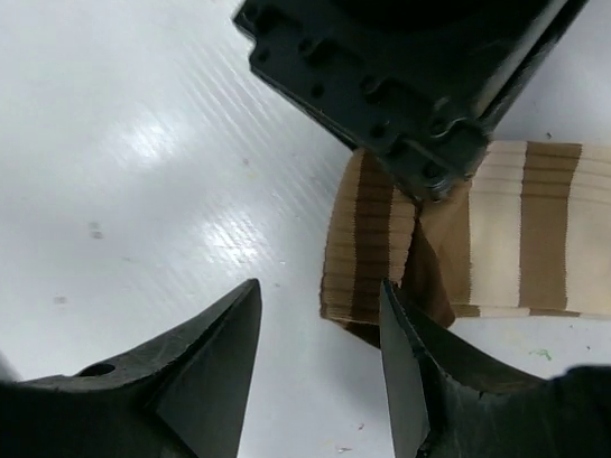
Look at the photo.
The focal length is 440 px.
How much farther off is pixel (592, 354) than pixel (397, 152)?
About 87 millimetres
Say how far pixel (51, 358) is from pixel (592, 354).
About 269 millimetres
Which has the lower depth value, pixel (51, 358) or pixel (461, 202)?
Pixel (461, 202)
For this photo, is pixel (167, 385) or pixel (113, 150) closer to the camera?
Pixel (167, 385)
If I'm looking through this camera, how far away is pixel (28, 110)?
About 229 millimetres
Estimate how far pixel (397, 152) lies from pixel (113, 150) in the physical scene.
About 165 millimetres
